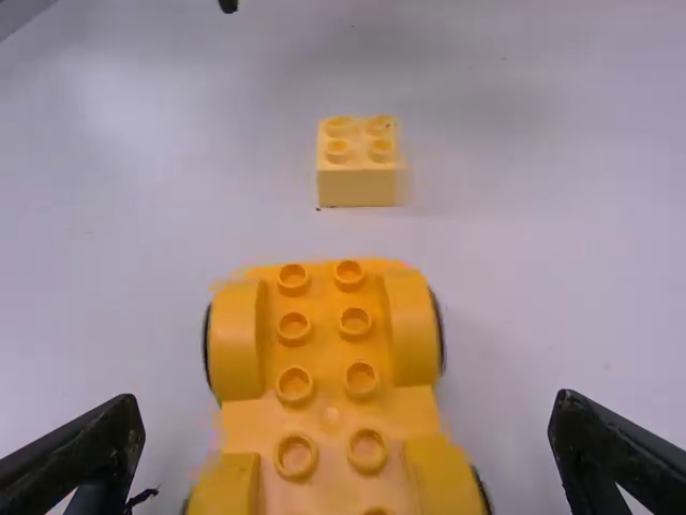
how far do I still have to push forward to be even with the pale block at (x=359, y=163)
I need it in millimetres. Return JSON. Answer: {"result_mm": 87}
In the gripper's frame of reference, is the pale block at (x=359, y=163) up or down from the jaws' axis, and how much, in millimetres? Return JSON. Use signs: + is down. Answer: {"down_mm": -37}
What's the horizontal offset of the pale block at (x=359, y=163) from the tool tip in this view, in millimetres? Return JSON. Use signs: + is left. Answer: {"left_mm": -5}
